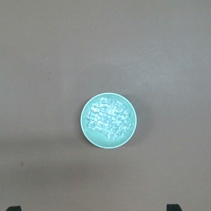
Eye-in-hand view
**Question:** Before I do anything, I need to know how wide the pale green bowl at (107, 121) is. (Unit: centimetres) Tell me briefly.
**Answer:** The true width of the pale green bowl at (107, 121) is 13.7 centimetres.

